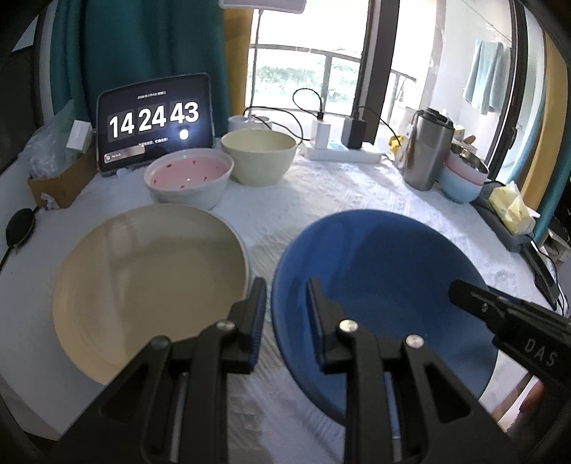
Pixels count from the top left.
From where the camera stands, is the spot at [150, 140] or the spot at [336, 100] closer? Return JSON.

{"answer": "spot at [150, 140]"}

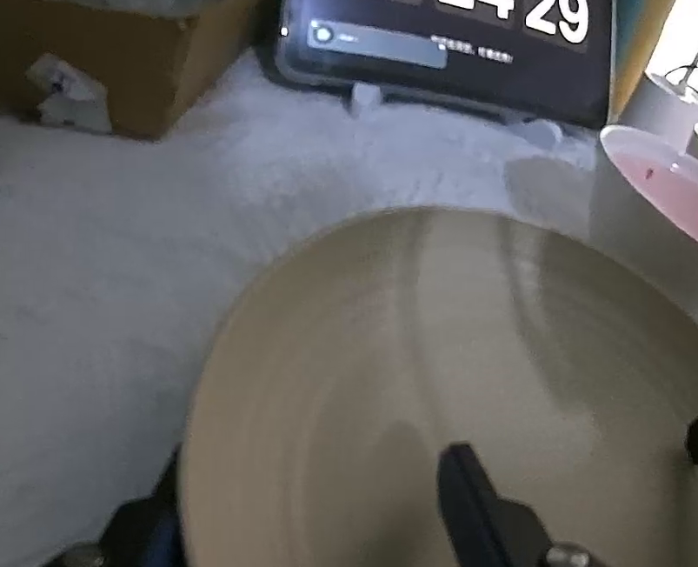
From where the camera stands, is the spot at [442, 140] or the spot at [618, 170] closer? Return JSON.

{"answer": "spot at [618, 170]"}

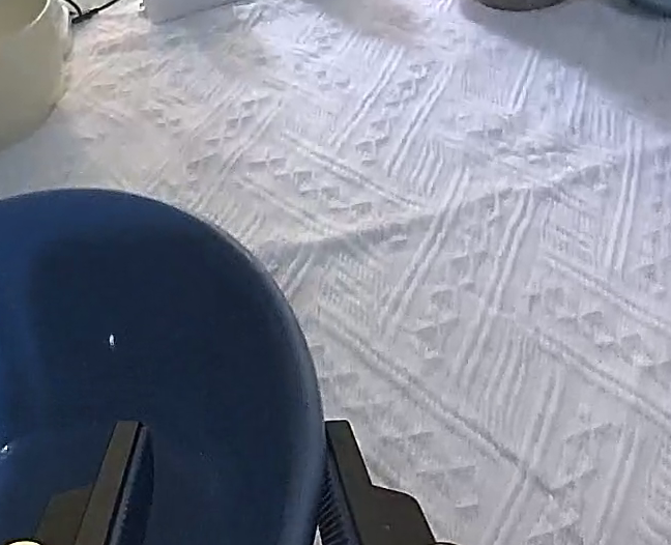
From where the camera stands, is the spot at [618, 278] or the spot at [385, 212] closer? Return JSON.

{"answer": "spot at [618, 278]"}

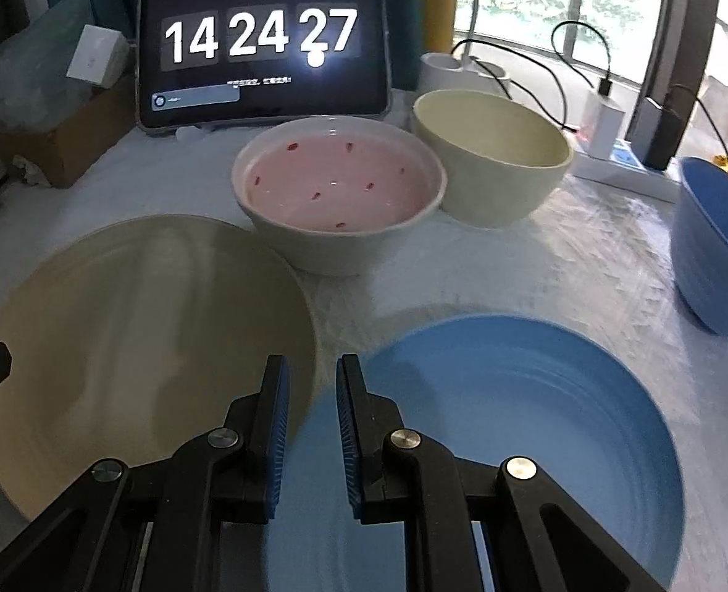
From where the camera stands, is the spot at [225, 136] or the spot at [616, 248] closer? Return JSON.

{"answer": "spot at [616, 248]"}

